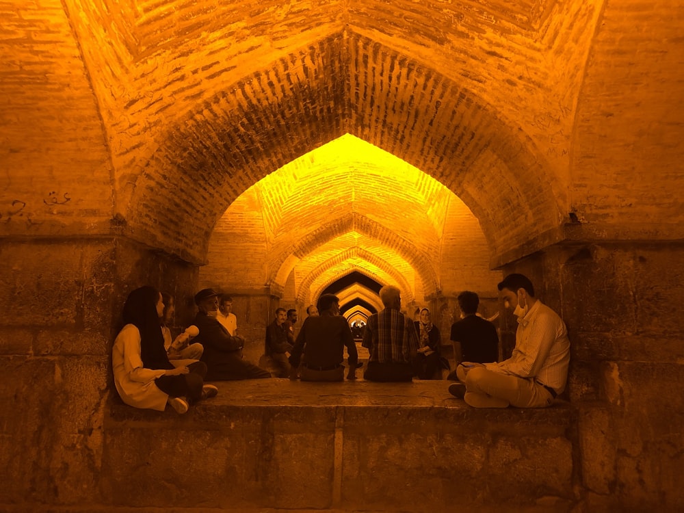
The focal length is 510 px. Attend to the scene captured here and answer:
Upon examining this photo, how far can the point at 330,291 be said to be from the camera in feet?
67.5

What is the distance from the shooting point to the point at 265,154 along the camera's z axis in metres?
5.02

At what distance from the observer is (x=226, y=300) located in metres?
5.65

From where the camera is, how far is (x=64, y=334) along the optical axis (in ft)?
11.5

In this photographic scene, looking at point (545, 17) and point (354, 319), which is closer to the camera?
point (545, 17)

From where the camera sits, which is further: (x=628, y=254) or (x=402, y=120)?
(x=402, y=120)

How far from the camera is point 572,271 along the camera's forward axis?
3635 mm

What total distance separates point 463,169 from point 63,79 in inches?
132

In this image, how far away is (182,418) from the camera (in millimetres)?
3402

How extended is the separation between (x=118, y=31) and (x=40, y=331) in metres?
2.10

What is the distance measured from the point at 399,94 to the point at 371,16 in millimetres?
748

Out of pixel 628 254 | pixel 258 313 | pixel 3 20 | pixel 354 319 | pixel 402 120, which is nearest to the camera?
pixel 3 20

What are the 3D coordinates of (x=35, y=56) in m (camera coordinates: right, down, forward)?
(-1.86, -1.21, 3.08)

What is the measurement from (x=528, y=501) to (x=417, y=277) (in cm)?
977

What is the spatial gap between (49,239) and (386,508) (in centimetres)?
300

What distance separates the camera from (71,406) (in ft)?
11.4

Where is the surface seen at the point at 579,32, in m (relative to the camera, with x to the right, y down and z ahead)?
(1.50, -1.42, 3.21)

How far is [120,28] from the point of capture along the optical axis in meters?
3.32

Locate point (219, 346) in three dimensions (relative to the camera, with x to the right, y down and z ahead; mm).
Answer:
(-1123, 827, 4672)

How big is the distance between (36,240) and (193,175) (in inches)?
51.5

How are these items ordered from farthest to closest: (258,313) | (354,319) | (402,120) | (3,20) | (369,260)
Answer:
(354,319), (369,260), (258,313), (402,120), (3,20)

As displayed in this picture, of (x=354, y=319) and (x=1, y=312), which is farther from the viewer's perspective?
(x=354, y=319)

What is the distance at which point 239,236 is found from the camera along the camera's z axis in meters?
8.82
